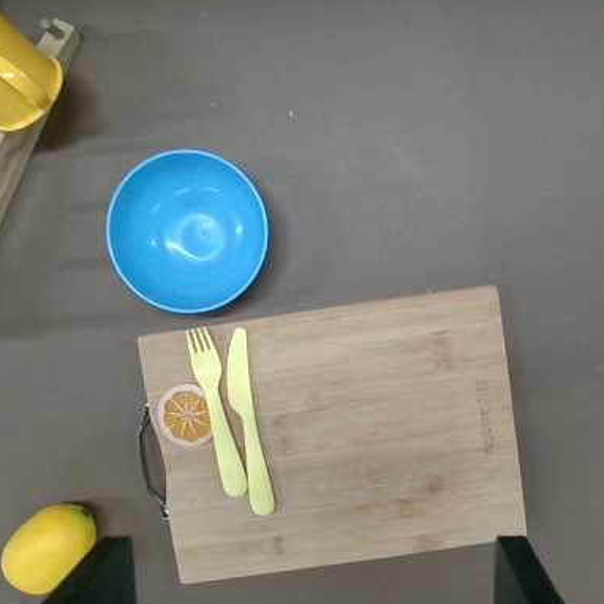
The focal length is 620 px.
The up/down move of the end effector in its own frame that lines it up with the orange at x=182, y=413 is 0.059 metres down.
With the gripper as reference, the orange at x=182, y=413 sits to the left.
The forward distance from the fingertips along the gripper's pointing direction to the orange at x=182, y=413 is 0.389 metres.
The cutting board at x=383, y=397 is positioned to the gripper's right.
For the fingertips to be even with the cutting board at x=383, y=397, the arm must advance 0.393 metres.
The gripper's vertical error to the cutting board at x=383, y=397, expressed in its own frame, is 0.045 metres down.
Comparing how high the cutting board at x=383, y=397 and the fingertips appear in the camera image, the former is higher.
